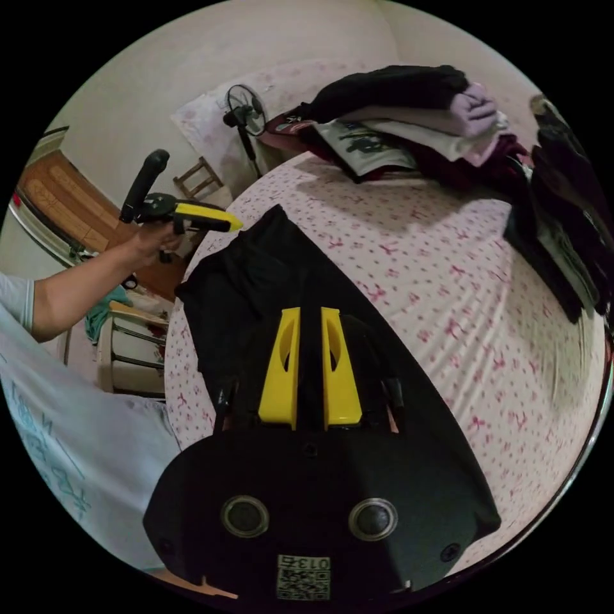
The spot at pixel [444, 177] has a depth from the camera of two hundred twenty-seven millimetres.
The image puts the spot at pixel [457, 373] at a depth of one hundred sixty millimetres.
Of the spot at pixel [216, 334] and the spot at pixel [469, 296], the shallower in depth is the spot at pixel [469, 296].
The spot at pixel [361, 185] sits three hundred fifteen millimetres from the camera.
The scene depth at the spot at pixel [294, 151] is one thousand forty millimetres.
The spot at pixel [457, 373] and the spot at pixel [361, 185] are three hundred eighty millimetres apart.
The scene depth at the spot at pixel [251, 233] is three hundred thirty-three millimetres.
